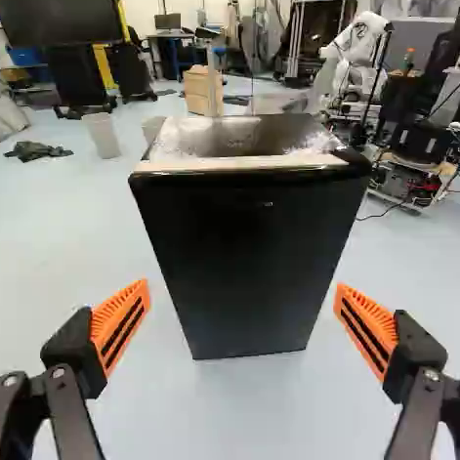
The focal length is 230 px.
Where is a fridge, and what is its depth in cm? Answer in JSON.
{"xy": [250, 255], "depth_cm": 57.1}
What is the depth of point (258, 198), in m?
0.468
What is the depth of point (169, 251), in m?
0.544
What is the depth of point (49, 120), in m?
3.690
